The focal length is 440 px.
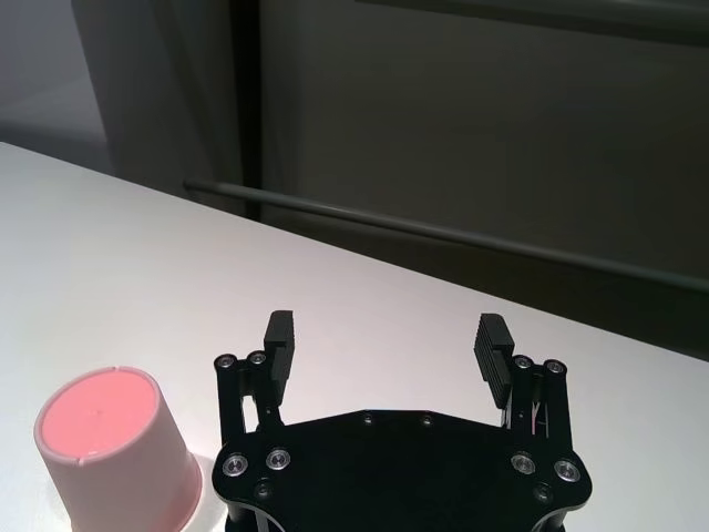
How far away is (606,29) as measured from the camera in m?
0.52

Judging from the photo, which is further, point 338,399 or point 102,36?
point 102,36

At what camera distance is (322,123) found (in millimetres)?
879

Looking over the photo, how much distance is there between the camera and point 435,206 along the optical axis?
3.029 feet

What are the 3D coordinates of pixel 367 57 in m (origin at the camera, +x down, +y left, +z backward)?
(-0.386, -0.018, -0.784)

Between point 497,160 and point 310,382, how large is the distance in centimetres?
66.0

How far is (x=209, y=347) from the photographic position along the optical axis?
13.61 inches

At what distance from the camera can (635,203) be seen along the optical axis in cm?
81.7

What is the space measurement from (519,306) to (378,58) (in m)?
0.56

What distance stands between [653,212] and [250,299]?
79.1 centimetres

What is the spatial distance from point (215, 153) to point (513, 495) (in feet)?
3.01

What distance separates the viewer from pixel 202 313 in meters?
0.38

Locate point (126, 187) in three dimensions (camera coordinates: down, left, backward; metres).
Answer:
(-0.102, 0.284, -0.535)

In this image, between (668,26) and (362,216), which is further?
(362,216)

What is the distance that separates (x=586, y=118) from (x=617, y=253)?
0.970 feet

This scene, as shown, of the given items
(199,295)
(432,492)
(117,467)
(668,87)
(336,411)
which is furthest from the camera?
(668,87)

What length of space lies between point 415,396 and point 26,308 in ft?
1.08

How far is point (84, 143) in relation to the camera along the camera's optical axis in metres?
0.62

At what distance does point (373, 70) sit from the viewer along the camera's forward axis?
793 mm

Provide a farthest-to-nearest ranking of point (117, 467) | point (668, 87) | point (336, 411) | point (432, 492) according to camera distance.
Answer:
point (668, 87), point (336, 411), point (117, 467), point (432, 492)

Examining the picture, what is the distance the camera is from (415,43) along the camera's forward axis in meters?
0.75

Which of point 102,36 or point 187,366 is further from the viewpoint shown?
point 102,36

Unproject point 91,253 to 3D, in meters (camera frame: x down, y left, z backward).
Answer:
(-0.017, 0.262, -0.427)
